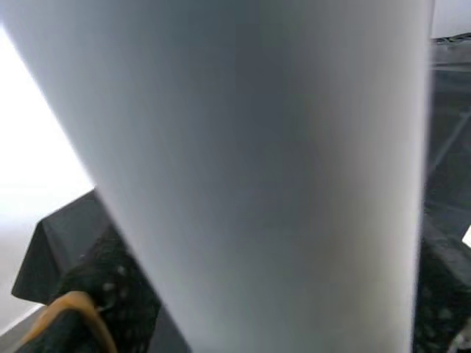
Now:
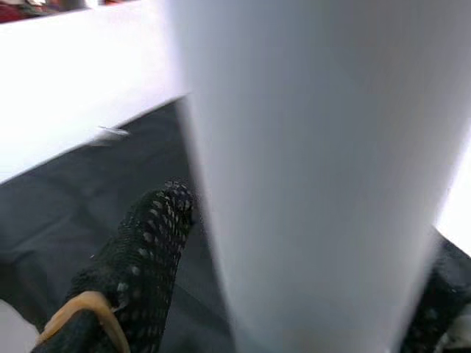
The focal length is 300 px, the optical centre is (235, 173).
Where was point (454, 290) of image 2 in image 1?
on the gripper
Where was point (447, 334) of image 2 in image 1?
on the gripper
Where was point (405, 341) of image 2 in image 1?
on the gripper
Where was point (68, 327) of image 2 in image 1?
on the gripper
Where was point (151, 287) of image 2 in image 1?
on the gripper
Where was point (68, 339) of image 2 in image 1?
on the gripper
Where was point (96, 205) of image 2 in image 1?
hidden
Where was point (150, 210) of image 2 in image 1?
on the gripper
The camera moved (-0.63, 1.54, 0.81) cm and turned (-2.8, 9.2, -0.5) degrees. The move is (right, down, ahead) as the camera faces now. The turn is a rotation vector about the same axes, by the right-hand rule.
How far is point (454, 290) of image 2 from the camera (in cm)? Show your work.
Same point in image 1: it moves with the camera, so can't triangulate
Depth by eye ~ 6.1 cm
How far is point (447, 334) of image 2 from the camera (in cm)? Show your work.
Same point in image 1: it moves with the camera, so can't triangulate
Depth by eye ~ 5.9 cm
